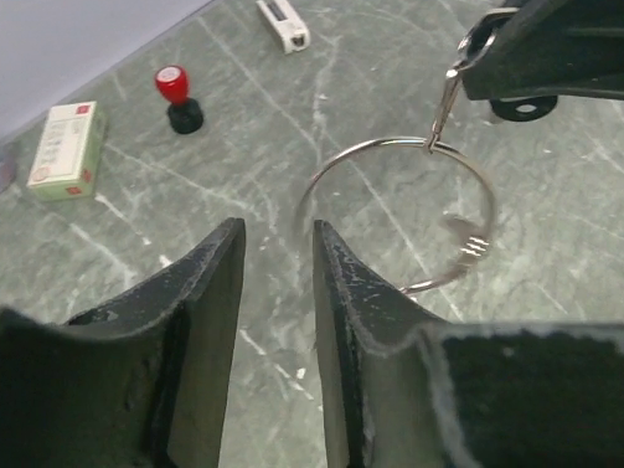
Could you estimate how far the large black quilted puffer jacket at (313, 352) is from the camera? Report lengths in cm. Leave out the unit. not in view
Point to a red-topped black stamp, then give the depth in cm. (178, 99), 52.9 centimetres
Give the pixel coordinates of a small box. (67, 149)
